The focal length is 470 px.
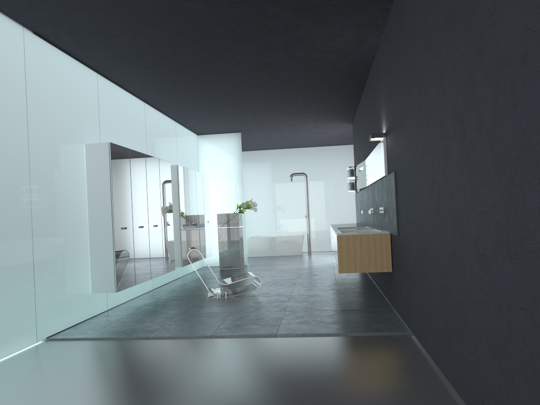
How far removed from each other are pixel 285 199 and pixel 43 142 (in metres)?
11.6

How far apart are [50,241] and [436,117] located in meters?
4.81

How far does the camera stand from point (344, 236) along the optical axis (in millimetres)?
6535

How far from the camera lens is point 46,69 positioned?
238 inches

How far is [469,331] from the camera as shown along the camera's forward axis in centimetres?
310

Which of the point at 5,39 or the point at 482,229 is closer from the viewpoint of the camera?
the point at 482,229

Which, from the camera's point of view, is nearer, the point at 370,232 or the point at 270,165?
the point at 370,232

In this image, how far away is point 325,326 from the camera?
18.8 ft

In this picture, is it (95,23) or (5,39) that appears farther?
(95,23)

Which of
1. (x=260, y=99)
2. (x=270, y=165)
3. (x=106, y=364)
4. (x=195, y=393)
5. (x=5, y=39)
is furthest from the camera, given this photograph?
(x=270, y=165)

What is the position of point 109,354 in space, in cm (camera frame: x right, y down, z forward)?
(-171, 152, 499)

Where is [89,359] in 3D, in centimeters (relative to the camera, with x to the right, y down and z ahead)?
(-187, 152, 485)

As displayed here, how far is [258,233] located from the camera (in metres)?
17.0

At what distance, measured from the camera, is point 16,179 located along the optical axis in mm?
5334

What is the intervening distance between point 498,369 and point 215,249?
11085mm

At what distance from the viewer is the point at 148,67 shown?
7.33m

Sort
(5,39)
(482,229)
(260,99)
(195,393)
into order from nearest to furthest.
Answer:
(482,229)
(195,393)
(5,39)
(260,99)

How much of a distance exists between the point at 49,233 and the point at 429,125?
4709 millimetres

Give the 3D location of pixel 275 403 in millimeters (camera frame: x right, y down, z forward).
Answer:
(37, 1424, 3496)

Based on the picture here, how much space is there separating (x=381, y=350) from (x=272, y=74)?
5.11 meters

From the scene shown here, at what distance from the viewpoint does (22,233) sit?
541 cm

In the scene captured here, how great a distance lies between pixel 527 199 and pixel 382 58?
4.86 metres

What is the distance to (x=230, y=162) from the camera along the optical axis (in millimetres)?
13266
